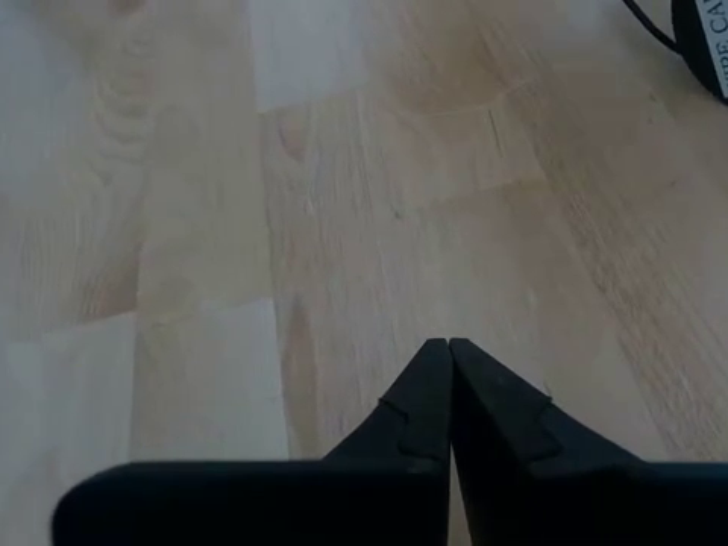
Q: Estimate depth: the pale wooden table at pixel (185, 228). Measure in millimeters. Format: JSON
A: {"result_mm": 165}
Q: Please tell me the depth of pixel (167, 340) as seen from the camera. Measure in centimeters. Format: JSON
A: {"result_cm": 14.7}
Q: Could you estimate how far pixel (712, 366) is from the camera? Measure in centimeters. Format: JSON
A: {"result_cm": 11.1}
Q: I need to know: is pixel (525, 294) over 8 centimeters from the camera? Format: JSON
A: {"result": true}
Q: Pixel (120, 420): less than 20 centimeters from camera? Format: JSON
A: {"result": true}
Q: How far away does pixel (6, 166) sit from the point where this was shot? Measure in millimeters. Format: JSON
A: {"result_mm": 200}
